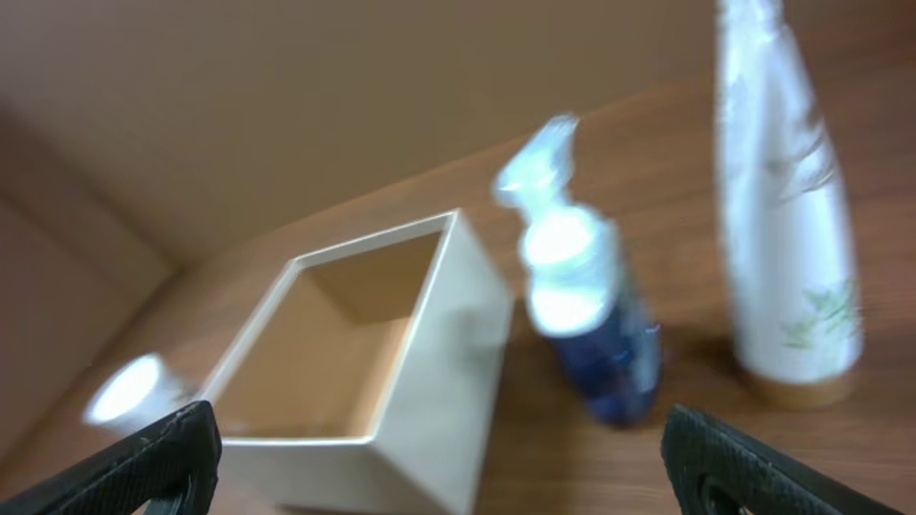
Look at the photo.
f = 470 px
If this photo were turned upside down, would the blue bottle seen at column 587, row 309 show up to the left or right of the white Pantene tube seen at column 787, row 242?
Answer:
right
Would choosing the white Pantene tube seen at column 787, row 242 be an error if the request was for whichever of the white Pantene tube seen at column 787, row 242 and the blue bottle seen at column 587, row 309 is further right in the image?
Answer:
no
